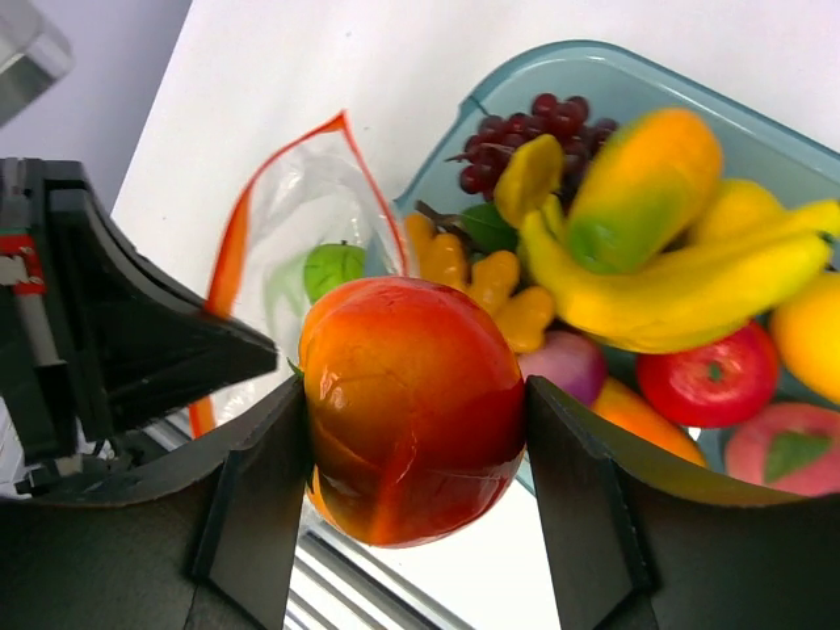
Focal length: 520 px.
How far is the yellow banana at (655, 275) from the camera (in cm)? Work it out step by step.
Physical size ~ 14.2 cm
Edge pixels: (528, 274), (811, 278)
Size in the image = sqrt((811 - 528)**2 + (278 - 274)**2) = 283 px
Depth = focal length * physical size / size in the image = 520 * 14.2 / 283 = 26.1 cm
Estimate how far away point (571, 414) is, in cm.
11.1
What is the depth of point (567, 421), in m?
0.106
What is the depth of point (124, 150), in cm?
65.2
